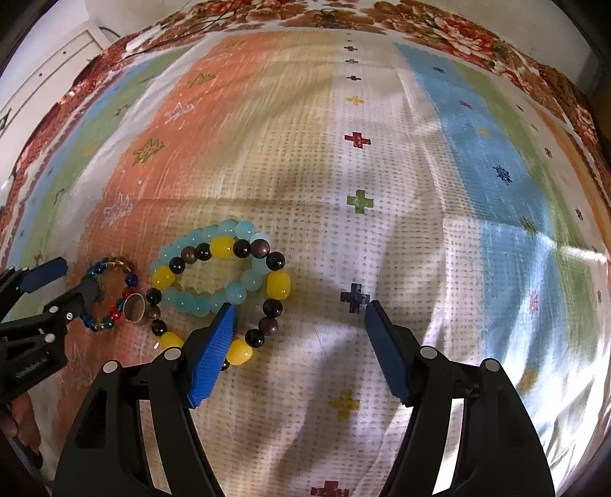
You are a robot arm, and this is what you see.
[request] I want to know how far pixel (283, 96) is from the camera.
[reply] 19.0 cm
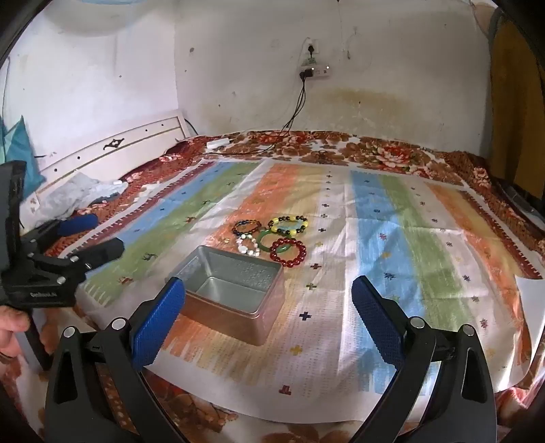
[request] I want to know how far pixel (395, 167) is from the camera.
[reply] 83.3 cm
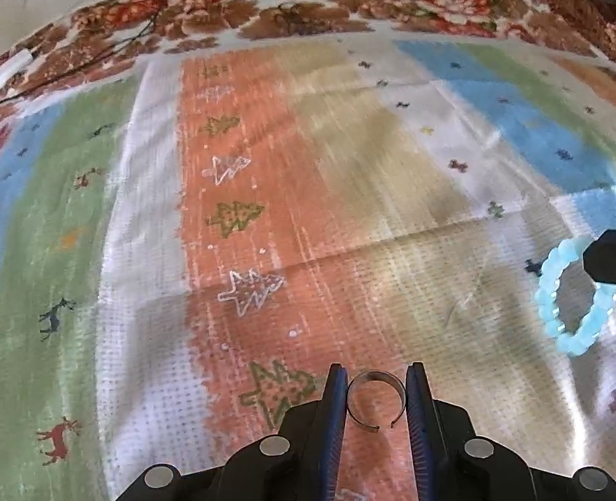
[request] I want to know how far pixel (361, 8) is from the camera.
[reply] 63.2 cm
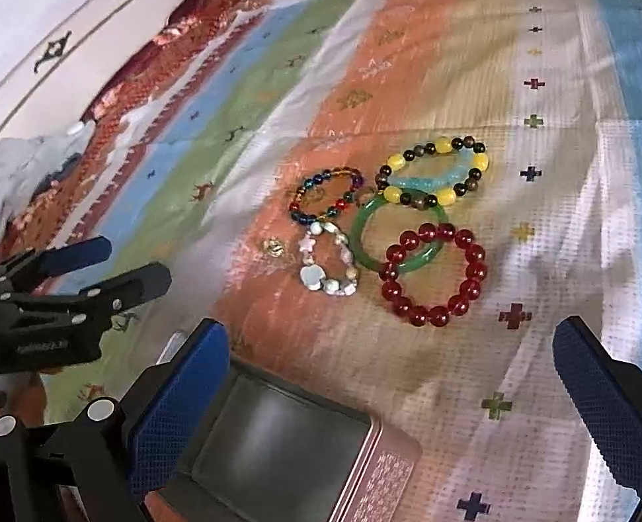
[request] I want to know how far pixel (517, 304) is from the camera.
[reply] 22.4 cm
